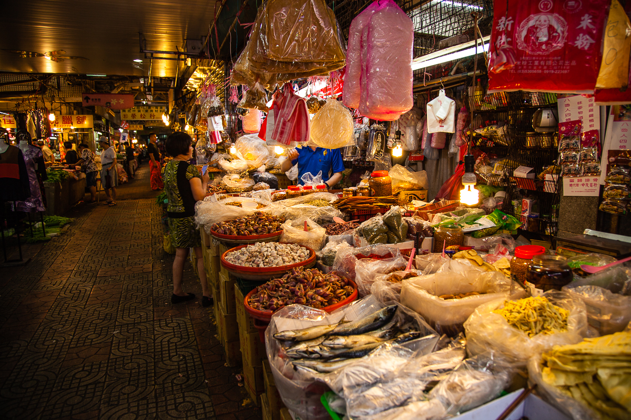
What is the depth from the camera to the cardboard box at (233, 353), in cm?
314.5
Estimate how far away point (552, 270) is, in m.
1.824
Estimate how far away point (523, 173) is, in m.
4.012
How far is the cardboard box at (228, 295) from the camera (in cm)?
310.9
